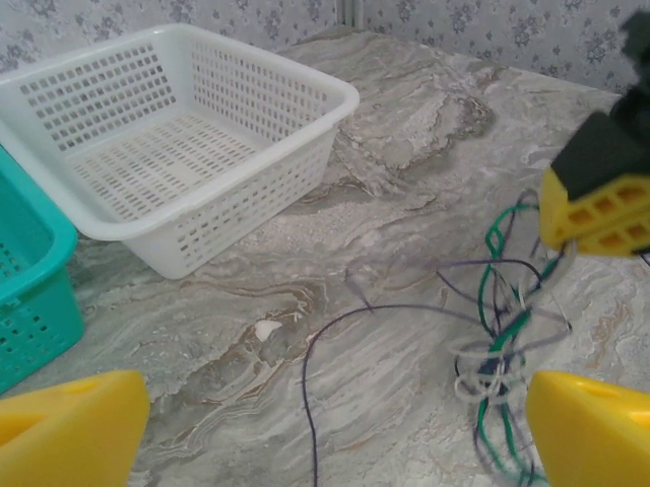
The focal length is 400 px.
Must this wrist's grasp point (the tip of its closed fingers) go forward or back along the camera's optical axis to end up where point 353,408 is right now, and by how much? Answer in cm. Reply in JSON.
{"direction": "forward", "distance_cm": 18.1}

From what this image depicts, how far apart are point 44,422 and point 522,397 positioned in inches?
11.25

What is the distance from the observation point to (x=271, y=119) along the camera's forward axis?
0.464m

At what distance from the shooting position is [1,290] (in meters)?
0.224

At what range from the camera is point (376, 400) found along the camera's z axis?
0.911ft

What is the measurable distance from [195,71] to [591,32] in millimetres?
587

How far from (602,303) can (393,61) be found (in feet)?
1.662

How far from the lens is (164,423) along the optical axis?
27.2 cm

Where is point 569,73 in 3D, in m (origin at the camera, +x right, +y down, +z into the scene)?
(0.392, -0.280, 0.645)

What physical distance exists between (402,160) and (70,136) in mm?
406

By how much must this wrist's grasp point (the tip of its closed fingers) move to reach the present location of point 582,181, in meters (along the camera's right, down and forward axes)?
(0.115, -0.064, 0.089)

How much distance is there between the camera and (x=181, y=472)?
0.823 ft

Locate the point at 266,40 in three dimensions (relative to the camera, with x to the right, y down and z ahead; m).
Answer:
(-0.116, -0.373, 0.723)

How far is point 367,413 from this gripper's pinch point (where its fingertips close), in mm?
198

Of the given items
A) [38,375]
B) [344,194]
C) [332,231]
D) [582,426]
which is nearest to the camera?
[582,426]

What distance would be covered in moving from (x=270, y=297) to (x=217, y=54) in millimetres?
325

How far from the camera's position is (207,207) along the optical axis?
299 mm

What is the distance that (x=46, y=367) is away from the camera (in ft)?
0.998

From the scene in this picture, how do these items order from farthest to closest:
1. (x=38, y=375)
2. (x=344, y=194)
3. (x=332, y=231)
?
(x=344, y=194) > (x=332, y=231) > (x=38, y=375)

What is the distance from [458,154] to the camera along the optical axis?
47.3 centimetres

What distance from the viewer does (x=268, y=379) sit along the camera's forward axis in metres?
0.291

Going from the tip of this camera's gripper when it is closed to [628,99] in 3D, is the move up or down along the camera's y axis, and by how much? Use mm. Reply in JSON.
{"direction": "up", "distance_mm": 105}

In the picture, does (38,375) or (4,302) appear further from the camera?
(38,375)

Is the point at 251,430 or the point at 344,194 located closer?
the point at 251,430

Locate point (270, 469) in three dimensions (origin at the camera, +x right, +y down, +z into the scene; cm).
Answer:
(-3.8, 14.3, 25.0)

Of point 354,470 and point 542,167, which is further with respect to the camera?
point 542,167

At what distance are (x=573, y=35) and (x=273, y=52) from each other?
0.504 meters
